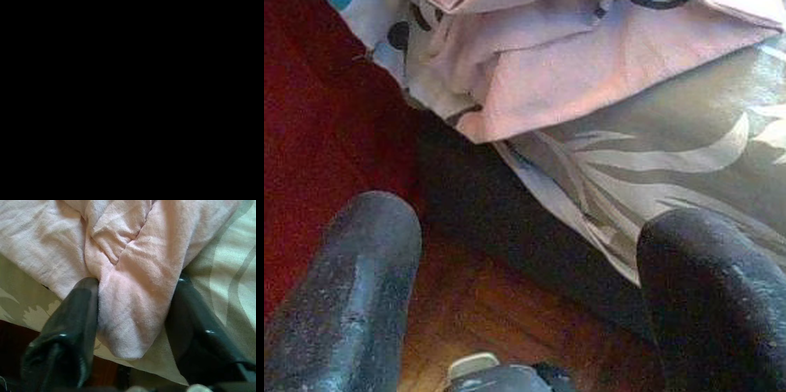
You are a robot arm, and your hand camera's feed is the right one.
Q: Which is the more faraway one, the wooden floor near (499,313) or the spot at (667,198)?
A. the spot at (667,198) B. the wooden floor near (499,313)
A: B
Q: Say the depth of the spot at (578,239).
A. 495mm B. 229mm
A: A
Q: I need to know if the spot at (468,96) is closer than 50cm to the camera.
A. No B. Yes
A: B
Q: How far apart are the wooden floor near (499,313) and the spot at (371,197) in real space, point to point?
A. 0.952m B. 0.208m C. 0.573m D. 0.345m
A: C
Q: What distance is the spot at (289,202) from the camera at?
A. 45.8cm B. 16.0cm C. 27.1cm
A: A
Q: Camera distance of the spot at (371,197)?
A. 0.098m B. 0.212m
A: A
